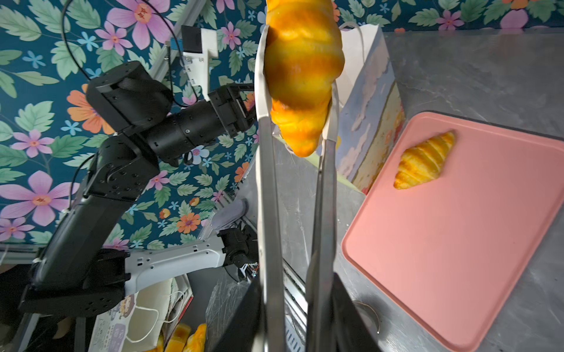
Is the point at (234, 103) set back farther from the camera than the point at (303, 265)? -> no
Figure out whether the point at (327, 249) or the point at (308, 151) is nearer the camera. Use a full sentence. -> Of the point at (327, 249) and the point at (308, 151), the one nearer the lens is the point at (327, 249).
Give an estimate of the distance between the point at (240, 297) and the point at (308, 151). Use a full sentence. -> In the real scene, the point at (240, 297) and the point at (308, 151) are separated by 0.640 m, point to point.
